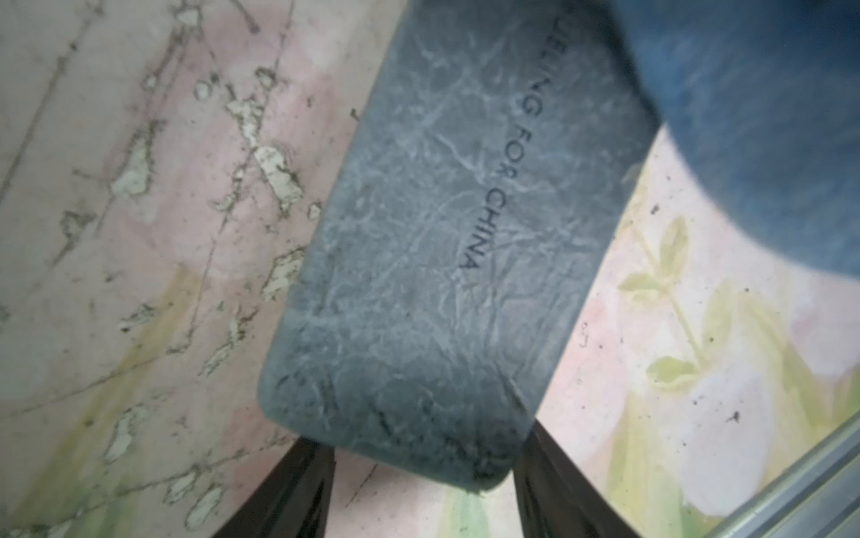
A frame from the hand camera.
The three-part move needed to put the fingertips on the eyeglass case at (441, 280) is 0 centimeters right, 5 centimeters up and 0 centimeters back.
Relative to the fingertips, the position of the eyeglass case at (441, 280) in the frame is higher.
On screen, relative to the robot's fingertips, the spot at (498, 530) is lower.
